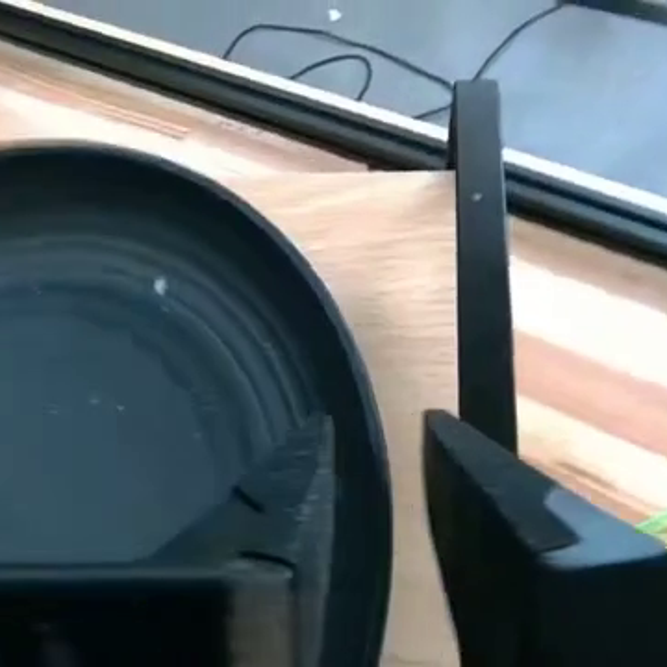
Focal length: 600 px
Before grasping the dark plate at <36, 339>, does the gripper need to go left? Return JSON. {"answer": true}
